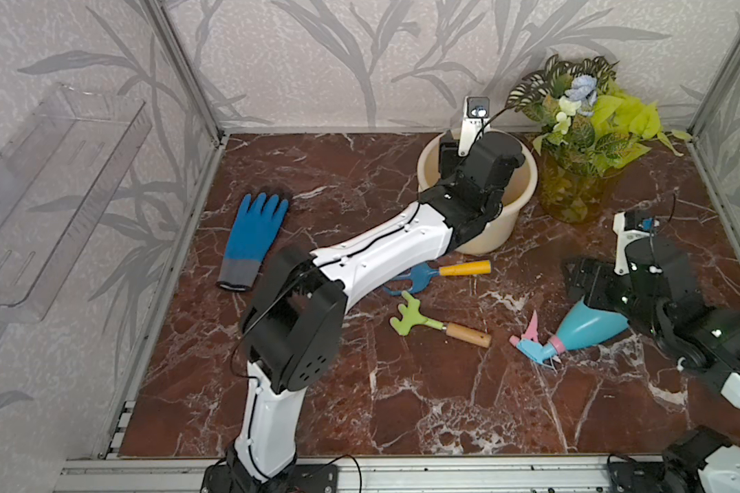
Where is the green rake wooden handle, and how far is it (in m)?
(411, 315), 0.929 m
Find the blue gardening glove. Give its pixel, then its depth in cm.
(254, 227), 104.5 cm
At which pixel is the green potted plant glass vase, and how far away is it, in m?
(590, 128), 0.938 m
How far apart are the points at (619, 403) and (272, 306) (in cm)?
62.0
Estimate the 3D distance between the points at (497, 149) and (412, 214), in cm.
14.2
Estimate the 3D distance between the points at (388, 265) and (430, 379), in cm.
39.3
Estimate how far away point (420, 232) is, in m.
0.602
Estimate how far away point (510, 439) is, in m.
0.800
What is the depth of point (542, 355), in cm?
87.1
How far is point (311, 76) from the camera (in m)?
1.158
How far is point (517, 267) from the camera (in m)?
0.999
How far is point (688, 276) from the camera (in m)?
0.576
